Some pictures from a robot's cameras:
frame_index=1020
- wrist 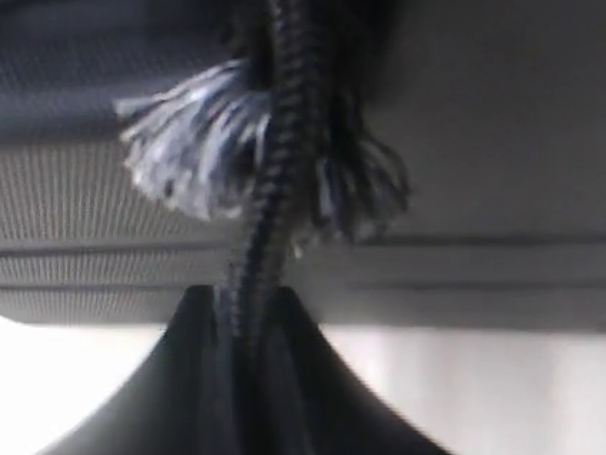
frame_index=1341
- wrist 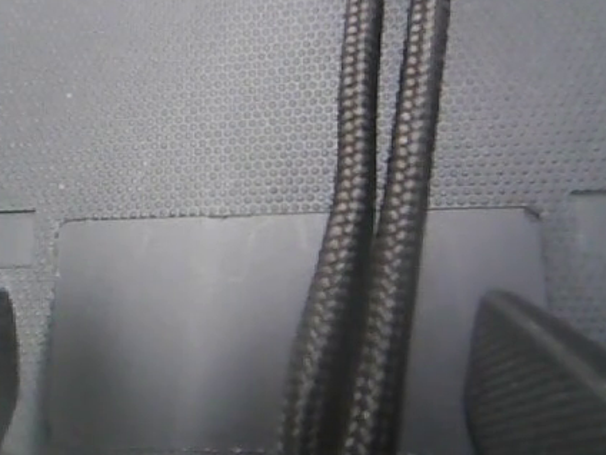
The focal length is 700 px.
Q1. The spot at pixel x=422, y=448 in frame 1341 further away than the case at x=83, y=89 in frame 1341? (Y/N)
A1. N

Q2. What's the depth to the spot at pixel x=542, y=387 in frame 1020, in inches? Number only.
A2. 10.8

